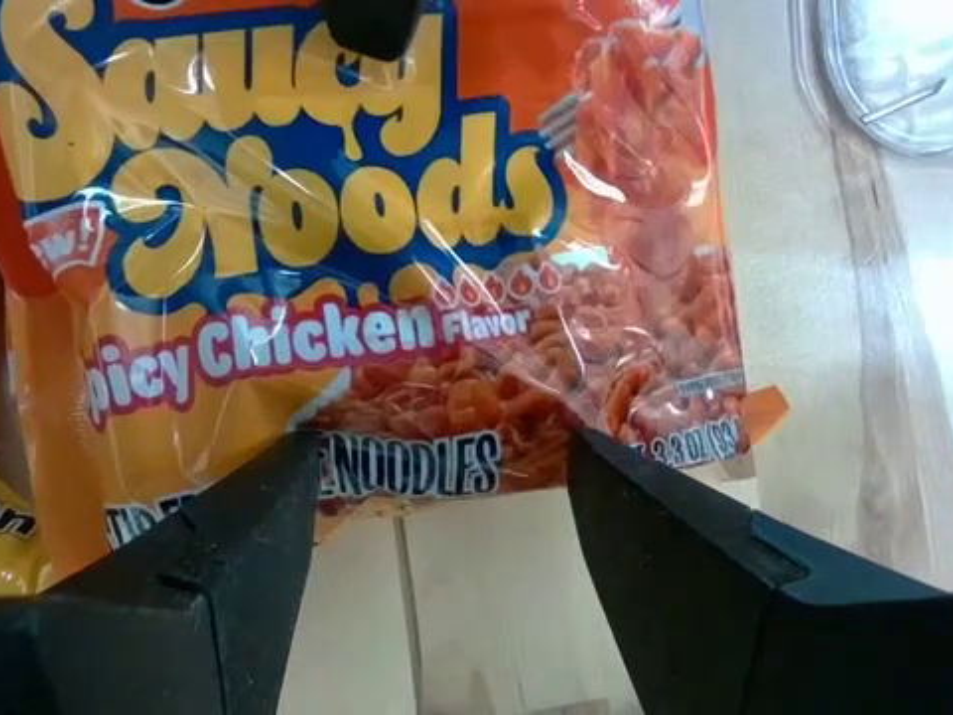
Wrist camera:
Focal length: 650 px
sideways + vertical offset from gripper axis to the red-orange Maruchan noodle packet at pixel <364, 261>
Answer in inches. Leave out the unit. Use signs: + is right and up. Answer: (-0.6, 1.4)
